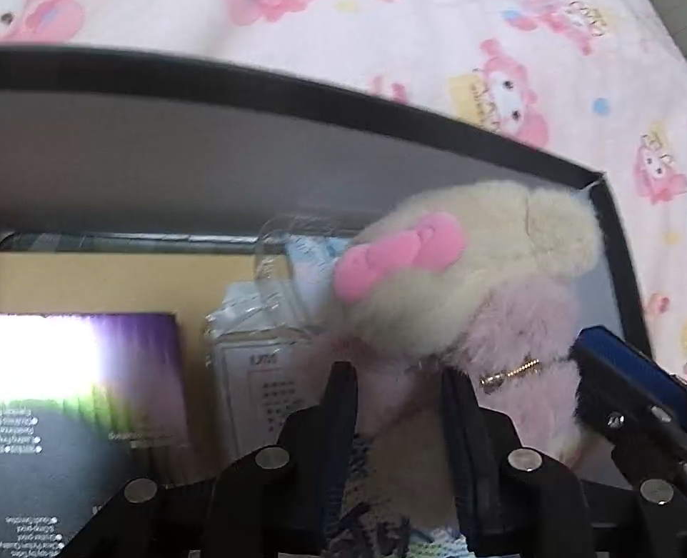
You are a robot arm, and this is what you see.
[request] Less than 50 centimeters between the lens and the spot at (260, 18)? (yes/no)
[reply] yes
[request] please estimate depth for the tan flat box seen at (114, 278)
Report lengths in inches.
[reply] 6 inches from the camera.
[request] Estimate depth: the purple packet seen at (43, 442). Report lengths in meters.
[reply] I'd say 0.11 meters.
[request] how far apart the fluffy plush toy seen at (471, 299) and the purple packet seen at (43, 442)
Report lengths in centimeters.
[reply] approx 14 centimeters
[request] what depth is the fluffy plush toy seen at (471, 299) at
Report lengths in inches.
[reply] The depth is 4 inches.
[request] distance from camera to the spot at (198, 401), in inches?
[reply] Estimated at 6 inches.
